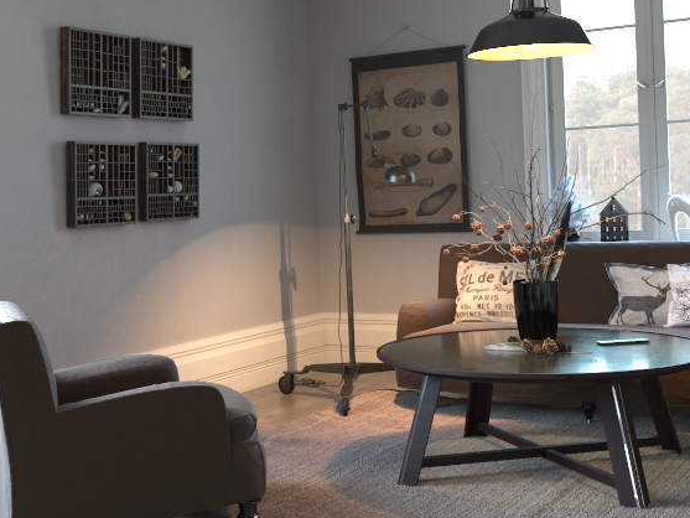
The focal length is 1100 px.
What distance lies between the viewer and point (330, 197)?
7269 mm

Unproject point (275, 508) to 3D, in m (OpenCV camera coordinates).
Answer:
(-0.25, 0.90, 3.99)

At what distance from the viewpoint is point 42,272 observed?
16.5 ft

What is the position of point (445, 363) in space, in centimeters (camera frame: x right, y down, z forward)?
(37, 39, 415)

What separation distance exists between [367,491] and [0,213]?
202 cm

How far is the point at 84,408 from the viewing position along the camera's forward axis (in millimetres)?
3348

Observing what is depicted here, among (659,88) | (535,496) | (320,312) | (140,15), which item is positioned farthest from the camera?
(320,312)

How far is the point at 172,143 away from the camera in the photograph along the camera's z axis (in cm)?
578

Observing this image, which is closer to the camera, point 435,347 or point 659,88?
point 435,347

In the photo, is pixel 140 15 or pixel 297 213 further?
pixel 297 213

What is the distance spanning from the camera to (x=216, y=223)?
627 centimetres

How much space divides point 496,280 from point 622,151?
1.19 metres

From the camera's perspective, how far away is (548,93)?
6576 millimetres

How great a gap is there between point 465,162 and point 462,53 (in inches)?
26.1

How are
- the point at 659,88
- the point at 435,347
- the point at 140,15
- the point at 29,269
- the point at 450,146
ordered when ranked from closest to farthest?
the point at 435,347
the point at 29,269
the point at 140,15
the point at 659,88
the point at 450,146

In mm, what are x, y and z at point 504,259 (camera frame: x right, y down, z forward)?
(863, 0, 6091)

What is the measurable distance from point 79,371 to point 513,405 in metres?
2.57

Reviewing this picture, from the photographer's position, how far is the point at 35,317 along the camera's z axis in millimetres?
4976

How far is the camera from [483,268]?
599 centimetres

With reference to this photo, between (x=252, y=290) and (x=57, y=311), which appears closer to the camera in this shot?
(x=57, y=311)

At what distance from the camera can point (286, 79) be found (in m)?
6.98

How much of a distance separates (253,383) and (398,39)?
2.34m

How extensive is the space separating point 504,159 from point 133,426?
384cm
